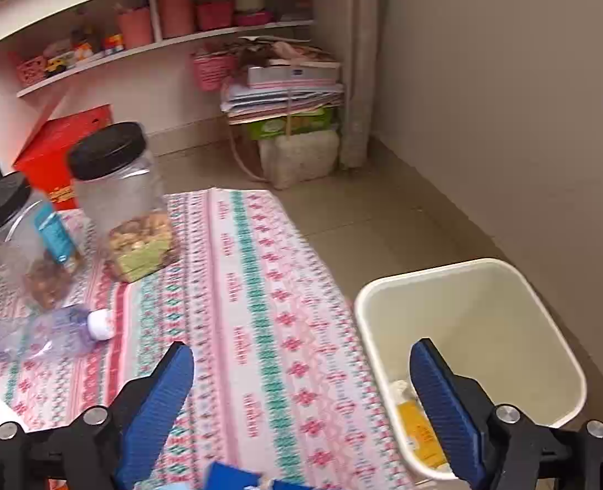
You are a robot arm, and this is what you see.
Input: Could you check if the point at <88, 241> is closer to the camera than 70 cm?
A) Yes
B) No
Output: A
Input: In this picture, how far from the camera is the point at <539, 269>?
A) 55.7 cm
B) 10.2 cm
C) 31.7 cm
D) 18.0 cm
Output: A
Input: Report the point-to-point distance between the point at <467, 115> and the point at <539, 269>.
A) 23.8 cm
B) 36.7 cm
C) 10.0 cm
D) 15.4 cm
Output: B
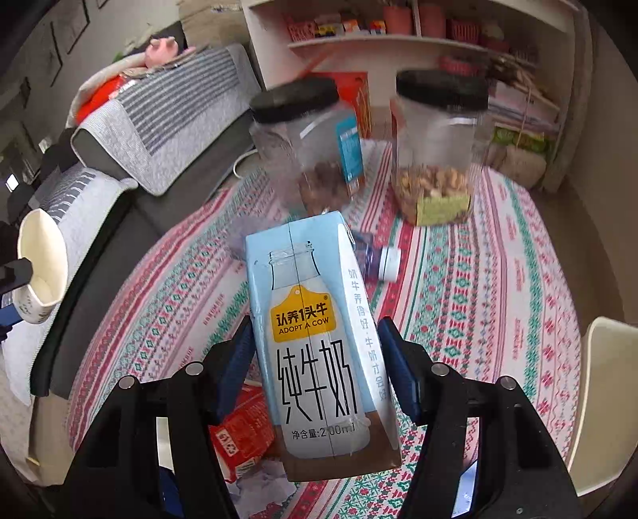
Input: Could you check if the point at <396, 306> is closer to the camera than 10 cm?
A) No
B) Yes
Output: A
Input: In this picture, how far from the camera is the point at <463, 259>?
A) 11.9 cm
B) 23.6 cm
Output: B
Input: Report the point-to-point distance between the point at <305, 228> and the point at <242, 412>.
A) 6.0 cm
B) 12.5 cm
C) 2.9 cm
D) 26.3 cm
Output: B
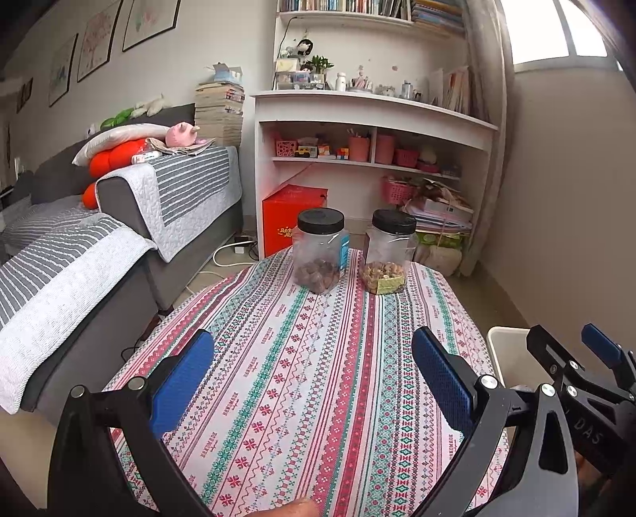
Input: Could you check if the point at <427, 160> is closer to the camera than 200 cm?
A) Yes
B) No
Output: A
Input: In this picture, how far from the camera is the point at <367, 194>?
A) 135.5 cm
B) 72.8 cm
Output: A
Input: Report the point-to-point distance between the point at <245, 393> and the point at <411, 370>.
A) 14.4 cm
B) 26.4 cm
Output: B
